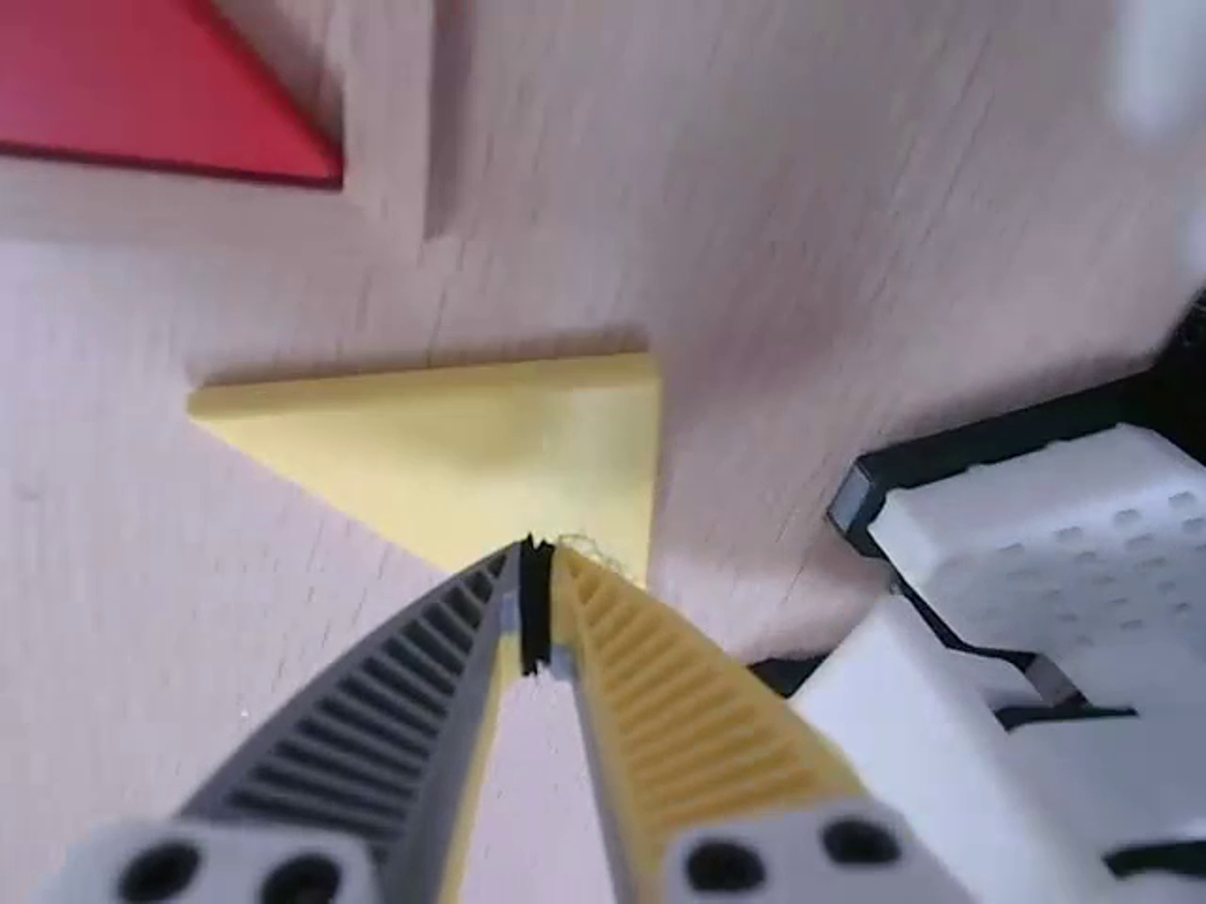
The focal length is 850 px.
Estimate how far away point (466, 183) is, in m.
0.119
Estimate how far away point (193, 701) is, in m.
0.158
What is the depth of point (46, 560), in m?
0.136
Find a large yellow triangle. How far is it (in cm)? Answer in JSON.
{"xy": [483, 443], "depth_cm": 14.0}
